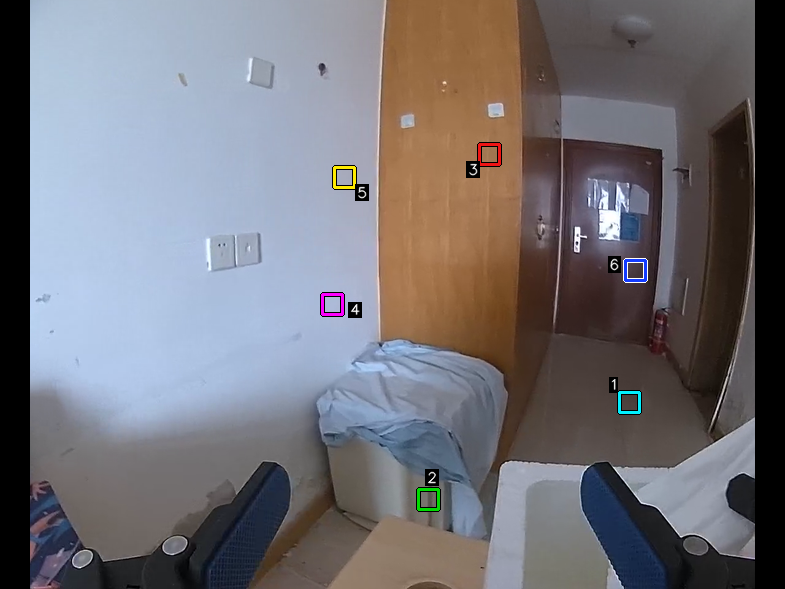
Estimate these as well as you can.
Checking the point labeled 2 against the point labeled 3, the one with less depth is the point labeled 2.
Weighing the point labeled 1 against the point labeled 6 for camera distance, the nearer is the point labeled 1.
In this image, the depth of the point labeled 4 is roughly 1.32 m.
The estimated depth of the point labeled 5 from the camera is 1.31 m.
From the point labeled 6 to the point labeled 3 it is 2.69 m.
